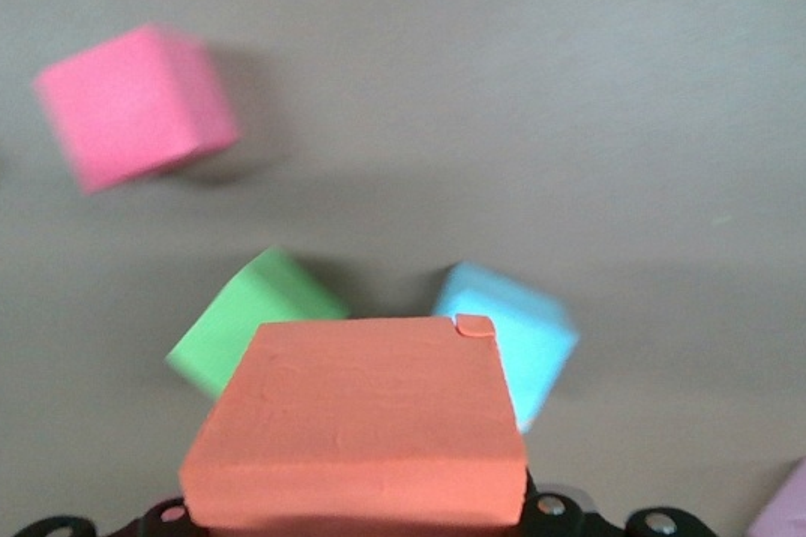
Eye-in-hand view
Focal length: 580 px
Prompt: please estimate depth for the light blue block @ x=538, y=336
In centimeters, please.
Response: 27.9 cm

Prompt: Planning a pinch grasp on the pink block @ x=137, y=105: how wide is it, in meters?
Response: 0.087 m

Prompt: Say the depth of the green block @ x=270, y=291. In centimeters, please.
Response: 28.9 cm

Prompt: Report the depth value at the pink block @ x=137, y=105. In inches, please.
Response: 10.7 in

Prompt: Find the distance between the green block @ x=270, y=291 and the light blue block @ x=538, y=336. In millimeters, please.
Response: 133 mm

